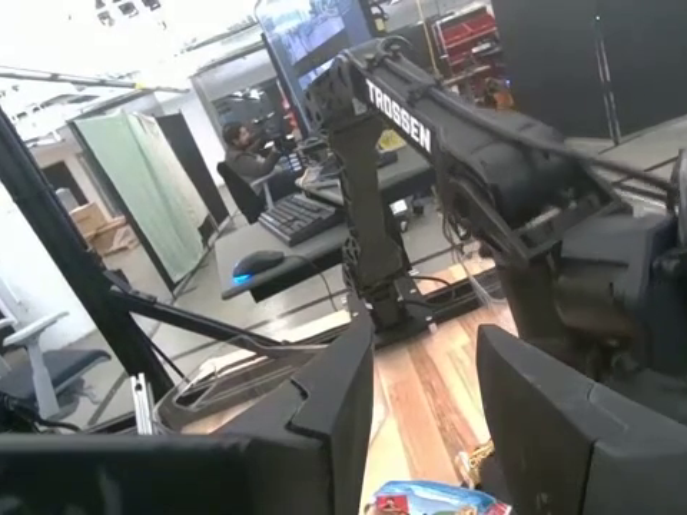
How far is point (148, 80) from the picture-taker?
4.456m

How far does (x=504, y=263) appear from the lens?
0.881 ft

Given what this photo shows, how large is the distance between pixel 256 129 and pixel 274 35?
9.616ft

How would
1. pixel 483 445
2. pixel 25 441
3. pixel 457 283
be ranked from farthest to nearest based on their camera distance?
pixel 457 283
pixel 483 445
pixel 25 441

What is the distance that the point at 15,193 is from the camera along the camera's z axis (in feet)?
1.955

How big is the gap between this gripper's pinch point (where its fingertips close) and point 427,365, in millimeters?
547

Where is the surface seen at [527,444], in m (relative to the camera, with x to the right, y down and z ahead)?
(0.031, 0.032, 0.076)

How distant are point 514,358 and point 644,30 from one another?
175.65 inches

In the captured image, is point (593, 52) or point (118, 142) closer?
point (593, 52)

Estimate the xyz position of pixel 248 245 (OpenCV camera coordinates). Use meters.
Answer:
(-0.263, -0.034, 1.335)

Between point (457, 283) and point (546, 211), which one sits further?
point (457, 283)

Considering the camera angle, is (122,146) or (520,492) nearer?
(520,492)

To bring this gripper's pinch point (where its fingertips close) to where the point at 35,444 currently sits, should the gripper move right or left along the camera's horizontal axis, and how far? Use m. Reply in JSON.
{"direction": "left", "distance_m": 0.043}

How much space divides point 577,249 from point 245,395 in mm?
601

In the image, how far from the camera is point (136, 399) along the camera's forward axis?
686 mm

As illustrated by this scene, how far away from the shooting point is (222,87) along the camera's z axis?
4559 millimetres

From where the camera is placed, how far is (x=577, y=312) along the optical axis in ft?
0.783

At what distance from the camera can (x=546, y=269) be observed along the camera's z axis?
0.261 m

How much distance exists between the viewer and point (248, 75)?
4.530 m

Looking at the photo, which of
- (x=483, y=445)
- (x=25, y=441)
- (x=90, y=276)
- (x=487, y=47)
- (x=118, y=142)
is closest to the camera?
(x=25, y=441)

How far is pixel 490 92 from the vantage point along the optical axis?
15.683ft

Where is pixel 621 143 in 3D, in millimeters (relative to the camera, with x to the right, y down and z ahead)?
(2356, -965, 3744)

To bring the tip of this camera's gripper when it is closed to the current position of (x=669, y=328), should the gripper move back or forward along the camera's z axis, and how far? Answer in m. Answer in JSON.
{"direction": "forward", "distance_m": 0.099}

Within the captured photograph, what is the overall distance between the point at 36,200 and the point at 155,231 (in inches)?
153.61

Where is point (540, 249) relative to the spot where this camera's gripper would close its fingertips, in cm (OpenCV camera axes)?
(9.0, -2.4, 14.4)

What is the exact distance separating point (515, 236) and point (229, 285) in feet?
2.898

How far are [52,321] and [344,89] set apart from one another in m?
2.129
